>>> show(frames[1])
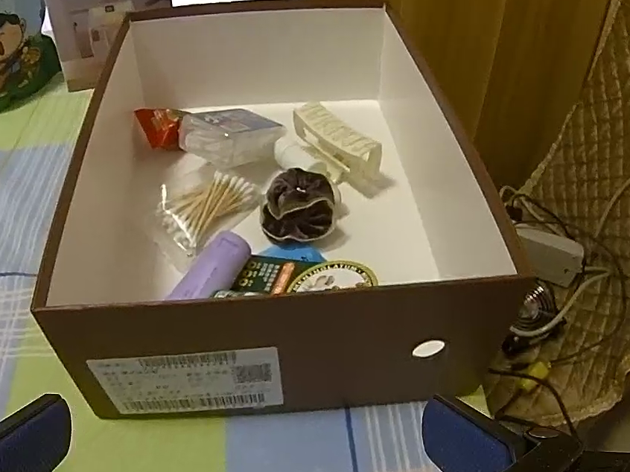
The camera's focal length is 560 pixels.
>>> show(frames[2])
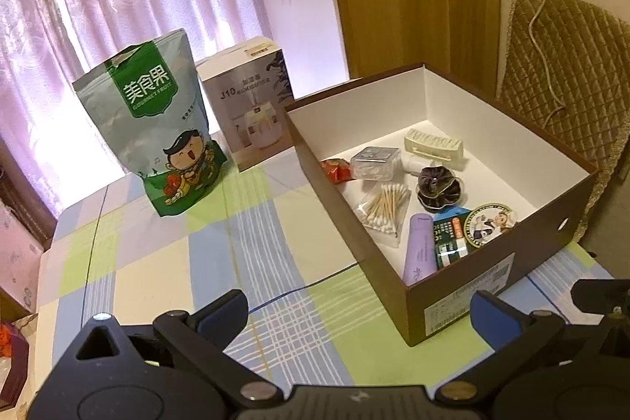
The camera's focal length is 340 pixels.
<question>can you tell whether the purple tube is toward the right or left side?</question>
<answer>Right</answer>
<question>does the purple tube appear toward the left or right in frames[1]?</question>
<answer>Left</answer>
